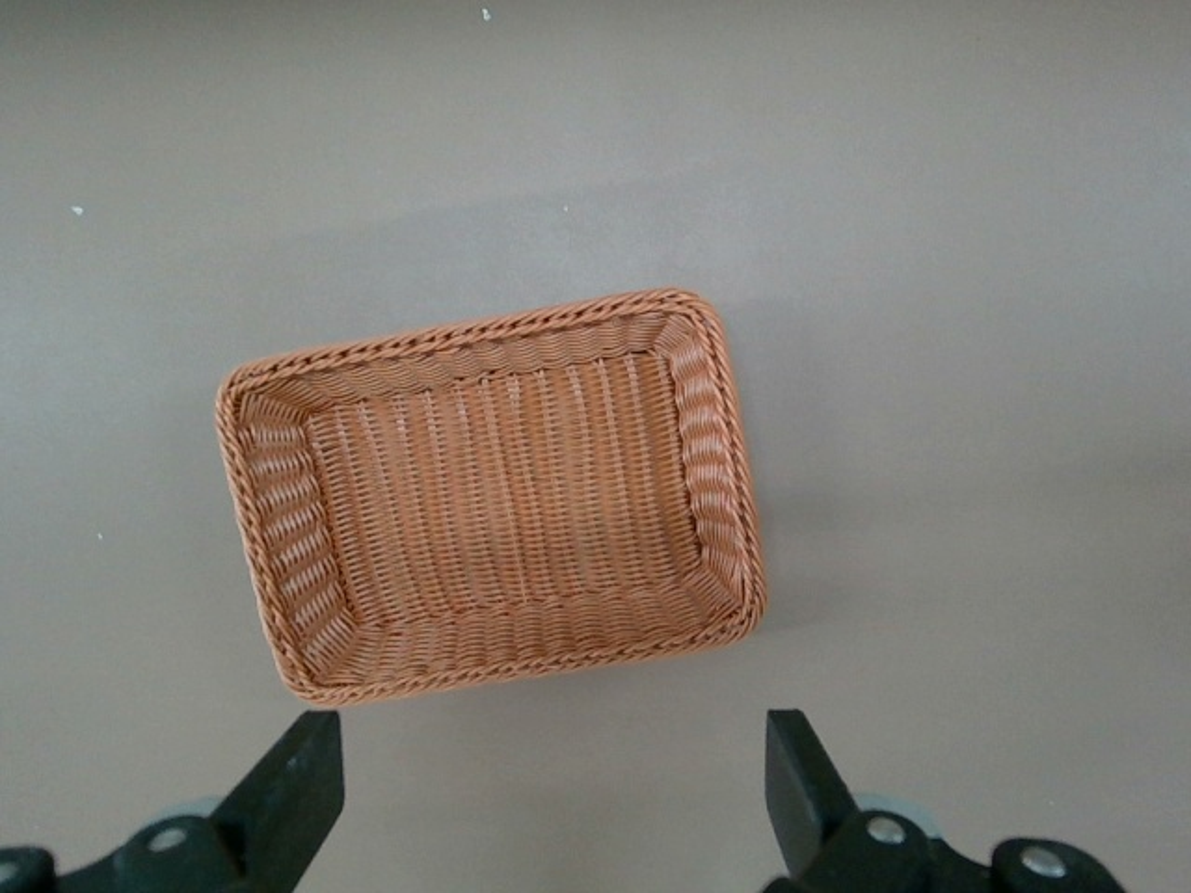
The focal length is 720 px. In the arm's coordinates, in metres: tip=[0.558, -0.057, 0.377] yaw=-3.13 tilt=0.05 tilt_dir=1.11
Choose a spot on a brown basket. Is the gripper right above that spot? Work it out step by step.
Brown basket: at (466, 337)
Where the gripper would land: (600, 468)
Error right in the image ≈ -0.084 m
Error up in the image ≈ 0.098 m
Image right, in the arm's axes = (cos(yaw), sin(yaw)) = (cos(-3.13), sin(-3.13)) = (-1.000, -0.012)
Image up, in the arm's axes = (-sin(yaw), cos(yaw)) = (0.012, -1.000)
Move = error right × image right + error up × image up = -0.084 × (-1.000, -0.012) + 0.098 × (0.012, -1.000) = (0.085, -0.097) m
Target = tip + move = (0.558, -0.057) + (0.085, -0.097) = (0.643, -0.154) m
Length of the move = √(0.085² + (-0.097)²) = 0.129 m
Lined up (within 0.02 m)? 0.129 ≥ 0.02, so no
